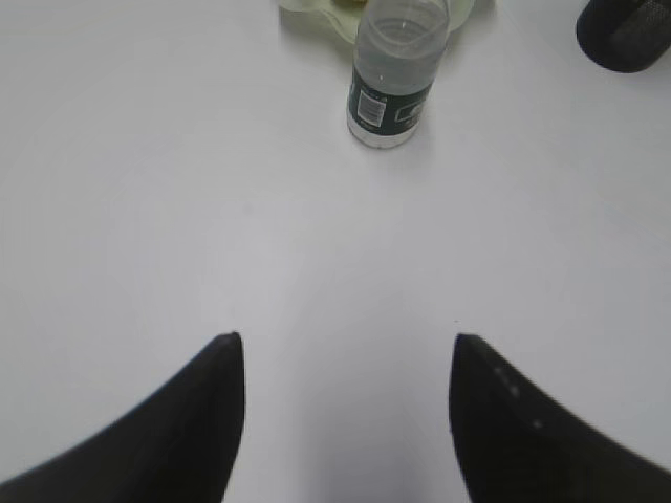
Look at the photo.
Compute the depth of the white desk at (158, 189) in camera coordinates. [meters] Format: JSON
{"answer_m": 0.399}
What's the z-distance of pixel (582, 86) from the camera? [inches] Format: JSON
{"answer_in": 17.6}
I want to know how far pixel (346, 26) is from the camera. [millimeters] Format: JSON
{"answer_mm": 431}
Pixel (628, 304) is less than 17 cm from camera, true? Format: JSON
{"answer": false}
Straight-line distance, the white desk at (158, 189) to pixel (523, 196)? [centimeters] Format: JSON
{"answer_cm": 28.5}
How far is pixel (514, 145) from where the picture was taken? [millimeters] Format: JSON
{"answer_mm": 426}
